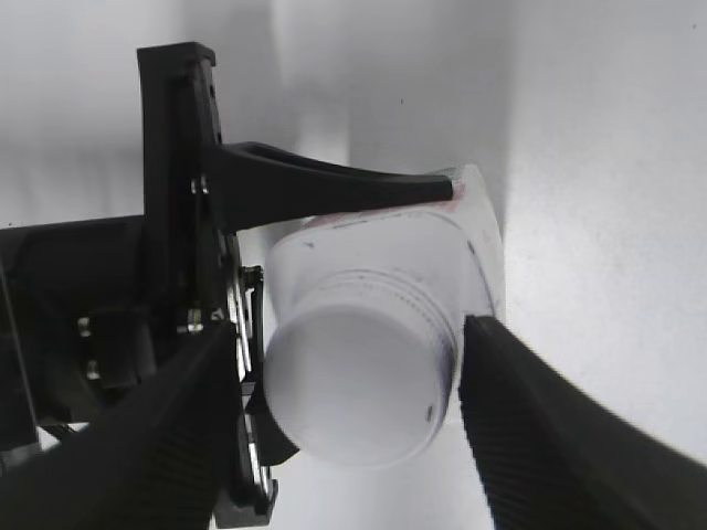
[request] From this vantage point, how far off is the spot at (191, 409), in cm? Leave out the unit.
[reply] 9.0
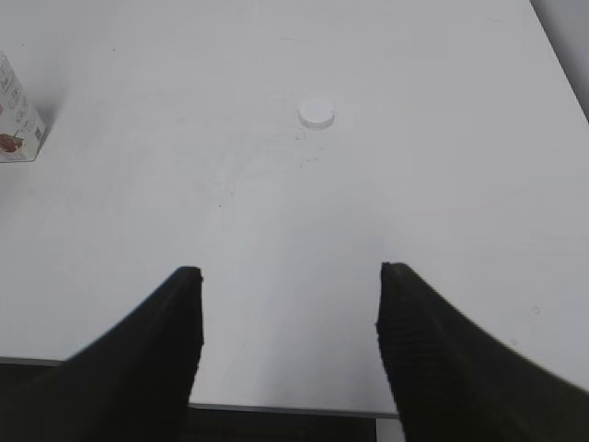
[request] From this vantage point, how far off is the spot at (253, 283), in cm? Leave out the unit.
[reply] 37.3
